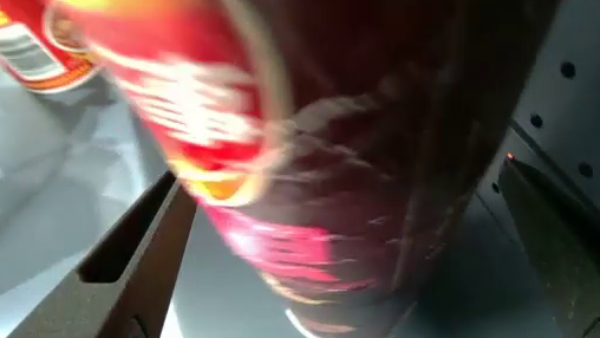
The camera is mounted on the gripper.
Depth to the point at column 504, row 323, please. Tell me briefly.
Maybe 17.5 cm.
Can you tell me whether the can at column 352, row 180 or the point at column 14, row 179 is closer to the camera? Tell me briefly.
That's the can at column 352, row 180.
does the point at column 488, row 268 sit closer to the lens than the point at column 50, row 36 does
yes
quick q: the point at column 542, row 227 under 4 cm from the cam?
no
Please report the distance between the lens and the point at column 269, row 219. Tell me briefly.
Around 6.8 cm.
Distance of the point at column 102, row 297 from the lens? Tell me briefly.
Maybe 7.2 cm.
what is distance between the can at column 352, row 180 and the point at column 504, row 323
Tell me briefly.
My estimate is 16.3 cm.
